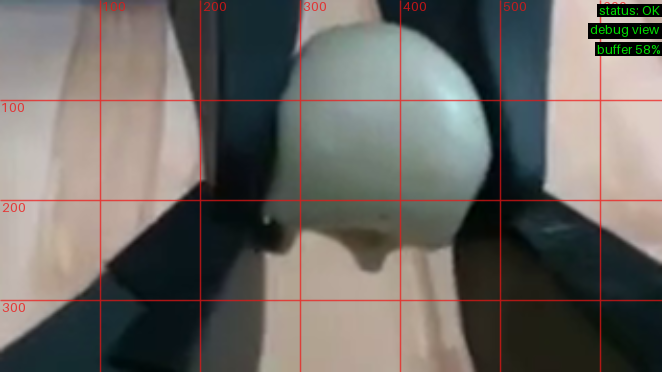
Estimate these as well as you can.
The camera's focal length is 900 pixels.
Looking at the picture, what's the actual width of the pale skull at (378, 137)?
Maybe 0.021 m.
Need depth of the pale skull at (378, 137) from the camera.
0.084 m from the camera.
